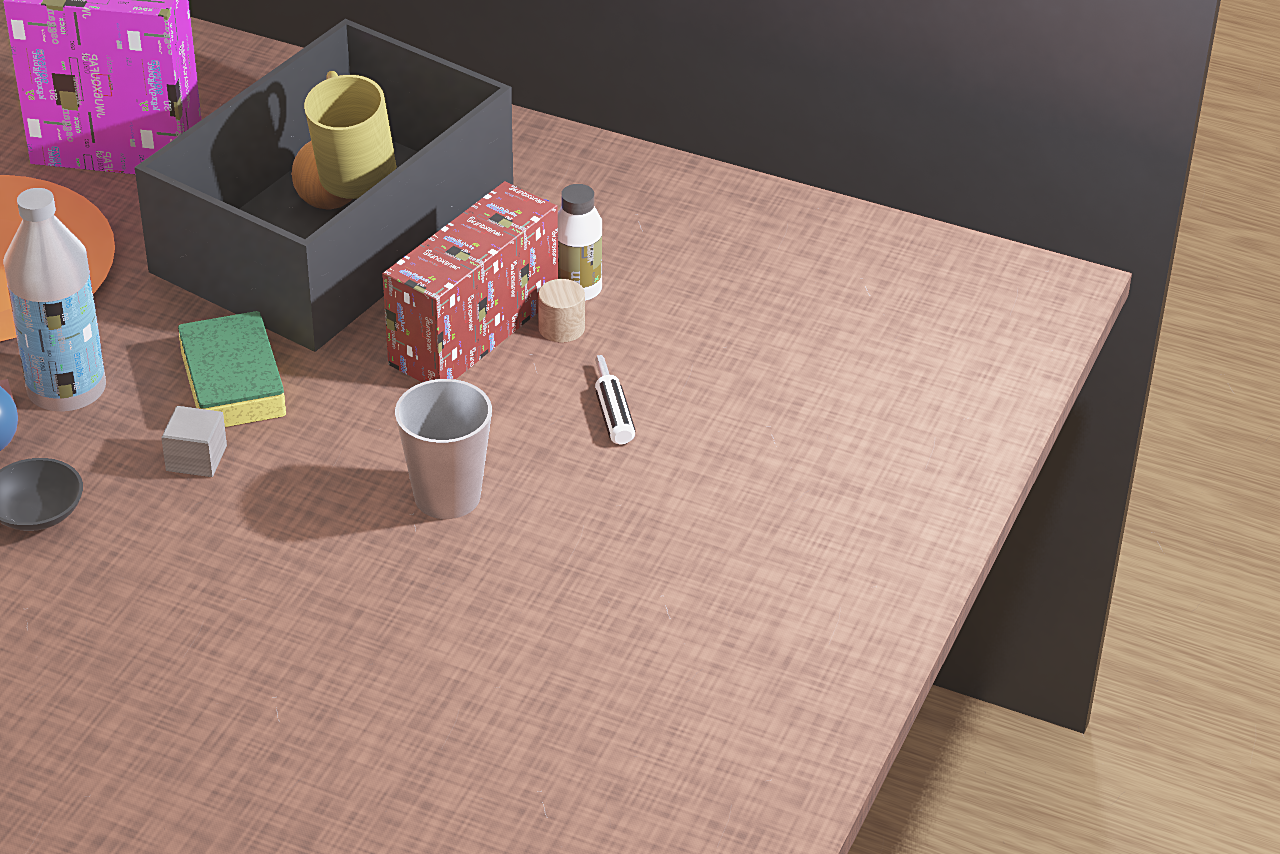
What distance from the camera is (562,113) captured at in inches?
114.09

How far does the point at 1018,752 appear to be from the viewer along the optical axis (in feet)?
10.246

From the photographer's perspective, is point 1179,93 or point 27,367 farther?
point 1179,93

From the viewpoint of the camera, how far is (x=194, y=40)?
9.233 ft

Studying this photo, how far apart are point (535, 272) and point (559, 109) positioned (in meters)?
0.487

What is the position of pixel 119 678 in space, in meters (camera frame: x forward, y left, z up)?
(2.138, 0.410, -0.198)

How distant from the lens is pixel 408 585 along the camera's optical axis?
222.0 centimetres

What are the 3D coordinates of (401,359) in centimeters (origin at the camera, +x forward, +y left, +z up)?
(241.0, 21.2, 6.0)

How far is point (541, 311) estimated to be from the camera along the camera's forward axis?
244.3 cm

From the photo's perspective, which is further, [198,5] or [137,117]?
[198,5]

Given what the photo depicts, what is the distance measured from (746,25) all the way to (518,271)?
1.488ft

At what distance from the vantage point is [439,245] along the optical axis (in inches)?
94.01

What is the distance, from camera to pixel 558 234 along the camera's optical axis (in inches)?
96.85

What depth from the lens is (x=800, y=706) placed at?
2.125 metres

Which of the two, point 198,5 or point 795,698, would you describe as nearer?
point 795,698

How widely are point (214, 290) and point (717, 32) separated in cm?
60.4

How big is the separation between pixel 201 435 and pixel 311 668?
25.8 centimetres

